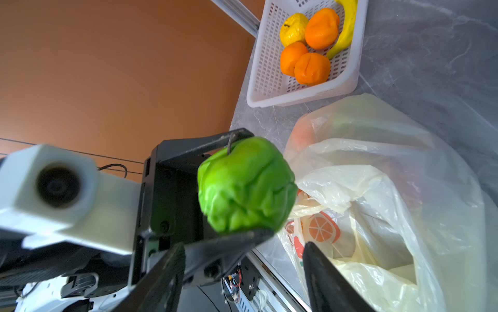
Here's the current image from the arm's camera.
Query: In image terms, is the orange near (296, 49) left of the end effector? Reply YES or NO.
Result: NO
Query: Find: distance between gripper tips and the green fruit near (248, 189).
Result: About 31 mm
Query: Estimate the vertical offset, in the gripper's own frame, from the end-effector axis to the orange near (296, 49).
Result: 107 mm up
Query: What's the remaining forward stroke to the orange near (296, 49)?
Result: About 412 mm
